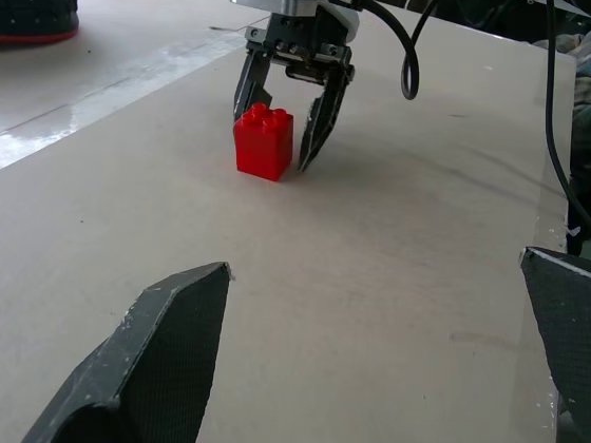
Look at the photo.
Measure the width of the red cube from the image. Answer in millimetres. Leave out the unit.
39
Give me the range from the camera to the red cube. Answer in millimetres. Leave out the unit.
271
